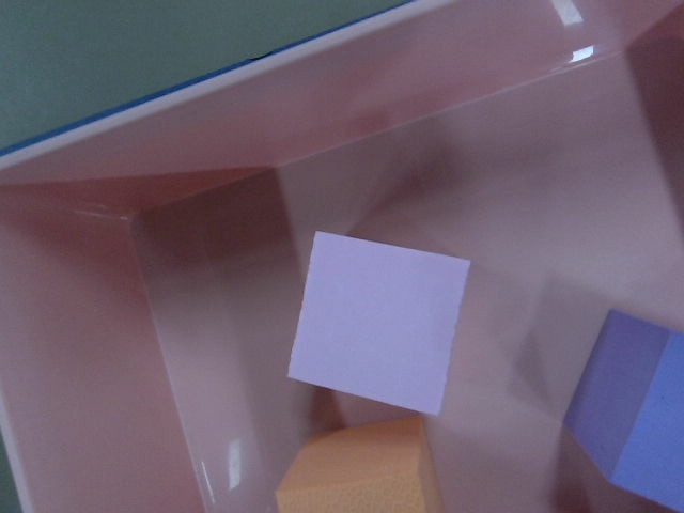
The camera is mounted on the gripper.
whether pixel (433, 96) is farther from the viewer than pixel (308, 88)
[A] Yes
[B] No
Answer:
A
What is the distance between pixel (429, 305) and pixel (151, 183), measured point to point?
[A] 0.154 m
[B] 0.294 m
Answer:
A
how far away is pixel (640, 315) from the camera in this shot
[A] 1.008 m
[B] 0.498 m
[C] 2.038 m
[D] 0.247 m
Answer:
D
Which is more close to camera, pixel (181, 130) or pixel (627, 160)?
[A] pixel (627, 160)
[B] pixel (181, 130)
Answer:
B
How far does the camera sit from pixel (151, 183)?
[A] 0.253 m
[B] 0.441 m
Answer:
A
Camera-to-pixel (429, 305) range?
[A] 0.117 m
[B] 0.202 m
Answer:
B
